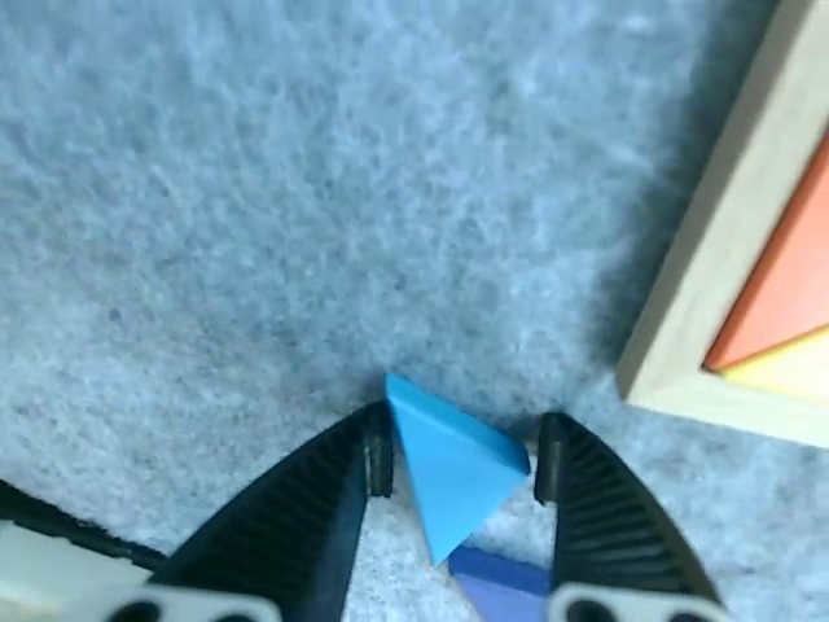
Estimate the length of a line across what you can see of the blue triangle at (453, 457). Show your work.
True size ≈ 2.2 cm
Opposite edges: (408, 470), (518, 439)
Size in pixels = √((518 − 408)² + (470 − 439)²) = 114 px
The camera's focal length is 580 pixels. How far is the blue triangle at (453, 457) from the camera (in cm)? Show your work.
Depth = focal length × true size ÷ size in pixels = 580 × 2.2 ÷ 114 = 11.2 cm
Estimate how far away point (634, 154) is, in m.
0.083
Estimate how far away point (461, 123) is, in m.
0.085
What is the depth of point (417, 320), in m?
0.103
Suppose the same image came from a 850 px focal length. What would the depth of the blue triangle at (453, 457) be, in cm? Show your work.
Depth = focal length × true size ÷ size in pixels = 850 × 2.2 ÷ 114 = 16.4 cm
